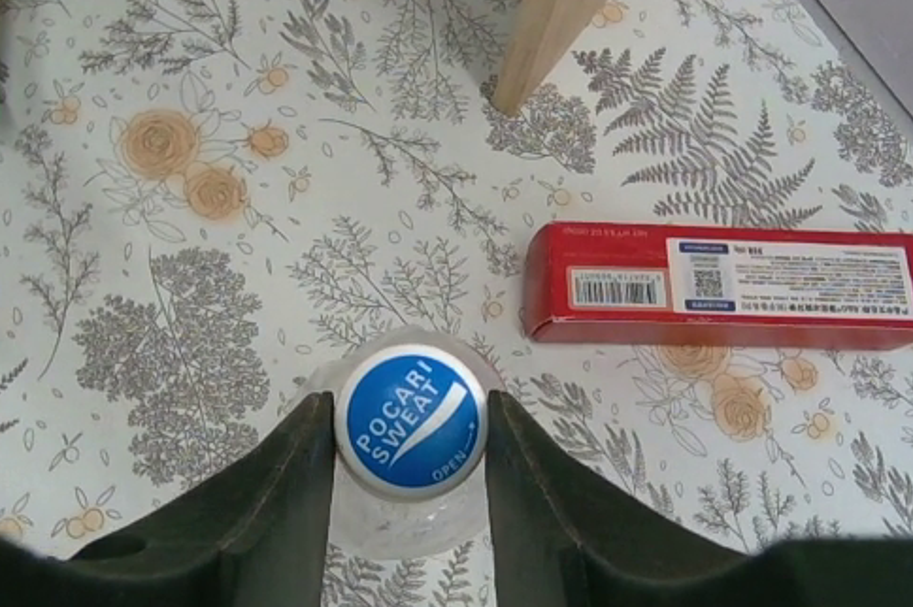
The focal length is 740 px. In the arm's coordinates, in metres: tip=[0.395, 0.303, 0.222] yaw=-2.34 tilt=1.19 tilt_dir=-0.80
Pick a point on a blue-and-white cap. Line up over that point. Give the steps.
Blue-and-white cap: at (410, 419)
Going straight down, the gripper lands at: (410, 410)
Offset right in the image ≈ 0.000 m
Offset up in the image ≈ -0.003 m
Image right, in the arm's axes = (cos(yaw), sin(yaw)) = (cos(-2.34), sin(-2.34)) = (-0.696, -0.718)
Image up, in the arm's axes = (-sin(yaw), cos(yaw)) = (0.718, -0.696)
Move = offset right × image right + offset up × image up = 0.000 × (-0.696, -0.718) + (-0.003) × (0.718, -0.696) = (-0.002, 0.002) m
Goal = tip + move = (0.395, 0.303) + (-0.002, 0.002) = (0.393, 0.305) m
Length of the move = √((-0.002)² + 0.002²) = 0.003 m
Lined up already (within 0.02 m)? 0.003 < 0.02, so yes
